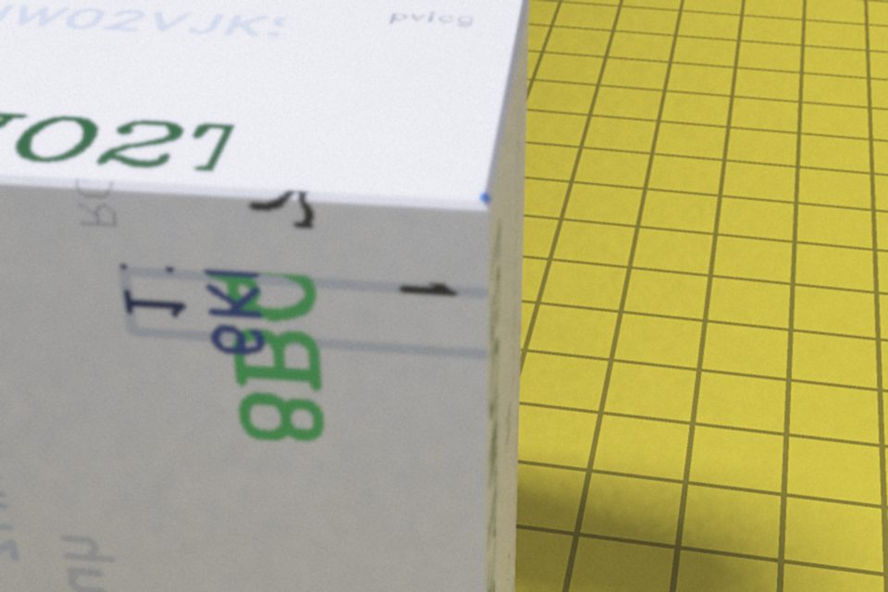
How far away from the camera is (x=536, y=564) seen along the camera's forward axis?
0.426 m

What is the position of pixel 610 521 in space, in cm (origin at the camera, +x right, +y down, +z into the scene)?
(4.5, 6.2, 44.0)

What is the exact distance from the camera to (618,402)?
48.4 centimetres

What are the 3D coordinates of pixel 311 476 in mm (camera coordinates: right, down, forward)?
(-17, 23, 203)

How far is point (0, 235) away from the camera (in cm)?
18.8

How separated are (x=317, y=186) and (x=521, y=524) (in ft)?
0.889

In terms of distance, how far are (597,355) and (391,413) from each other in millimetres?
314

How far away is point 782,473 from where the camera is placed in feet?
1.499

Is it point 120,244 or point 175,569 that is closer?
point 120,244

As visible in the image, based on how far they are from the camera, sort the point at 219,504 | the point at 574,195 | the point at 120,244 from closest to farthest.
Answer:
1. the point at 120,244
2. the point at 219,504
3. the point at 574,195

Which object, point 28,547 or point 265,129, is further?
point 28,547

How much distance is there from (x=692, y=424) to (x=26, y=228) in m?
0.317

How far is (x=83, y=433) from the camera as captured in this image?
0.203 meters

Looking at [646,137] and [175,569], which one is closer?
[175,569]

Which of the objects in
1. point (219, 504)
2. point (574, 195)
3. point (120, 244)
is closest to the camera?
point (120, 244)

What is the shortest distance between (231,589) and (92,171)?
6.3 centimetres

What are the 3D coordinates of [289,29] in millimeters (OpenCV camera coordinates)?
(-21, -36, 217)

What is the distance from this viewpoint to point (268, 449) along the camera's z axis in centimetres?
20.1

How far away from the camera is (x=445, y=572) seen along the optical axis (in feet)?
0.685

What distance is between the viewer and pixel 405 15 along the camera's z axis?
0.220 meters

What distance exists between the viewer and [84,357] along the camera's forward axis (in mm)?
196

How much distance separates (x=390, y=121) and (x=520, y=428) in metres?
0.288

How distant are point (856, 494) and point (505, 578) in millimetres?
218
